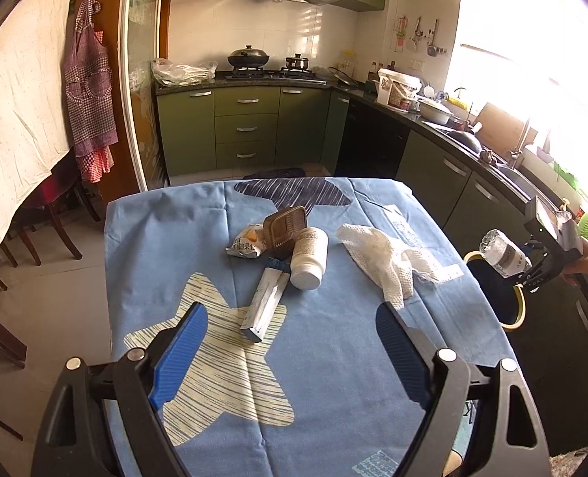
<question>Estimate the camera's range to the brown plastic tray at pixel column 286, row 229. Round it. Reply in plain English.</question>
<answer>Looking through the camera, the brown plastic tray at pixel column 286, row 229 is about 34 centimetres away.</answer>
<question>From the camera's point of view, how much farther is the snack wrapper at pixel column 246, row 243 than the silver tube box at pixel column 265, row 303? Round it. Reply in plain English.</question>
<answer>In this image, the snack wrapper at pixel column 246, row 243 is behind the silver tube box at pixel column 265, row 303 by roughly 6 centimetres.</answer>
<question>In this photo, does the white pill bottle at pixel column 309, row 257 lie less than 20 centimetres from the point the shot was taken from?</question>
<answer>No.</answer>
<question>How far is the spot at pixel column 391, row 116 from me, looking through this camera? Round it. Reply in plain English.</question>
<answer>From the viewpoint of this photo, the spot at pixel column 391, row 116 is 108 centimetres away.</answer>
